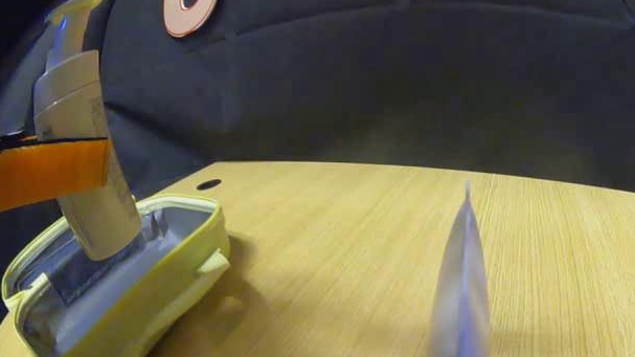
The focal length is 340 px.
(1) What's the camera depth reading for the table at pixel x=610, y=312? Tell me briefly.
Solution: Close to 193 mm.
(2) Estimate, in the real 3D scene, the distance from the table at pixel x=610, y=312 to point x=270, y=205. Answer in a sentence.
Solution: It's about 478 mm.
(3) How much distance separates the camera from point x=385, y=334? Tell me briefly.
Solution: Somewhere near 244 mm.
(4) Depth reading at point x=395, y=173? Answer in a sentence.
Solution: It's 585 mm away.
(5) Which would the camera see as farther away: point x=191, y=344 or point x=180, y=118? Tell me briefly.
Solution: Point x=180, y=118, I'd say.
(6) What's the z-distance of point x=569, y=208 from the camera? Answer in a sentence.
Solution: That's 379 mm.
